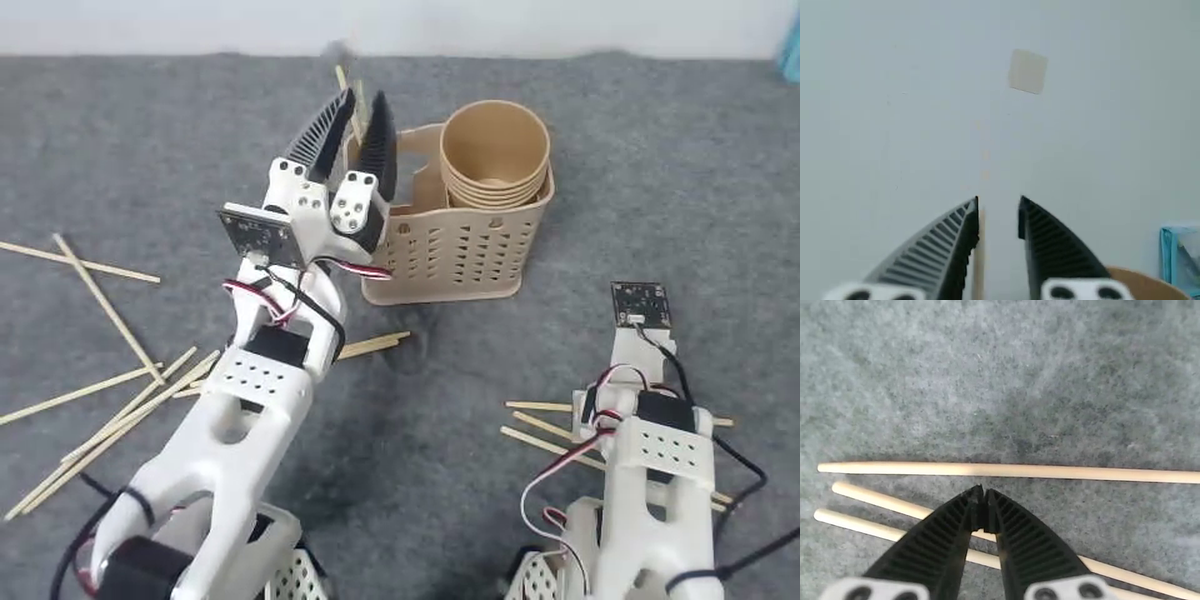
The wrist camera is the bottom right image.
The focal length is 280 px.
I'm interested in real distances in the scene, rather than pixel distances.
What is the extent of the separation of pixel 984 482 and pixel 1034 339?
0.067 metres

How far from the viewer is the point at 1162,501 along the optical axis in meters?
0.136

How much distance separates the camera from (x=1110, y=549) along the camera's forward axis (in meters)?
0.140

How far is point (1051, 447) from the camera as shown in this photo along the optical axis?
12.8cm

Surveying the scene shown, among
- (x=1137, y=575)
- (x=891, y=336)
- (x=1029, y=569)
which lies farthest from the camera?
(x=1137, y=575)

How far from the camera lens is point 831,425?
0.124m

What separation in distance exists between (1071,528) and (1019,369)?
0.079 metres

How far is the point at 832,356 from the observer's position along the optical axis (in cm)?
11.9

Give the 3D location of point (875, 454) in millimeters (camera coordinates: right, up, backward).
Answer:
(-59, -2, -127)

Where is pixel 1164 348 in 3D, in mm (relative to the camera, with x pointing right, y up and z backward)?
(69, 44, -122)

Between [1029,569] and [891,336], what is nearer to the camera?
[1029,569]

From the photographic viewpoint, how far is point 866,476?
5.06 inches

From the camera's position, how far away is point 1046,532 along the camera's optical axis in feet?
0.317

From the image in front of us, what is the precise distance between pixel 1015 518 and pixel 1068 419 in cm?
5.1

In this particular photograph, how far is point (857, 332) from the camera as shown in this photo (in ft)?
0.387

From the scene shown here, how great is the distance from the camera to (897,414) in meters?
0.125

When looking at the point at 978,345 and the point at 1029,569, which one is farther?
the point at 978,345

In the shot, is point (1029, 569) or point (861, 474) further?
point (861, 474)

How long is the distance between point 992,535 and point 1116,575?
65mm

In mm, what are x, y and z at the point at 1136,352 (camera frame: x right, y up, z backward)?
(57, 42, -122)

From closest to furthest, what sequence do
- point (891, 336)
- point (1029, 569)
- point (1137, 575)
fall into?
1. point (1029, 569)
2. point (891, 336)
3. point (1137, 575)

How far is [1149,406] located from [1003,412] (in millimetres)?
66

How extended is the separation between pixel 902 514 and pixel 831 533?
35 millimetres
